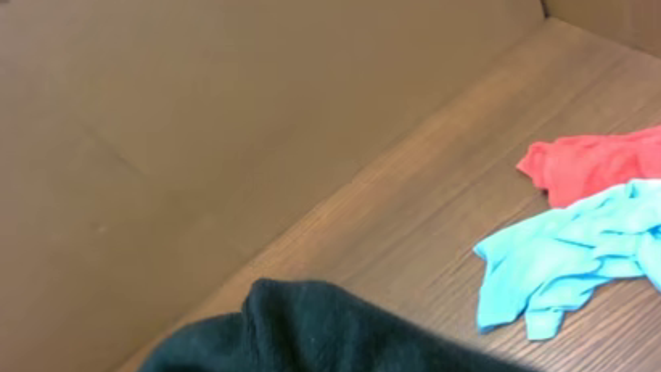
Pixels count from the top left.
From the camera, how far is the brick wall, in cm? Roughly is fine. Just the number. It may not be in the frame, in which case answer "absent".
absent

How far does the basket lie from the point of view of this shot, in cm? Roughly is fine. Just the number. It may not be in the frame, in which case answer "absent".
absent

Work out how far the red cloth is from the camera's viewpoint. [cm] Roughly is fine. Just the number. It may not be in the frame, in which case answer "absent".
64

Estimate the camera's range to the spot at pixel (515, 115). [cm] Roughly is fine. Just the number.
81

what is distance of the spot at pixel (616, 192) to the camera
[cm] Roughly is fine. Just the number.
63

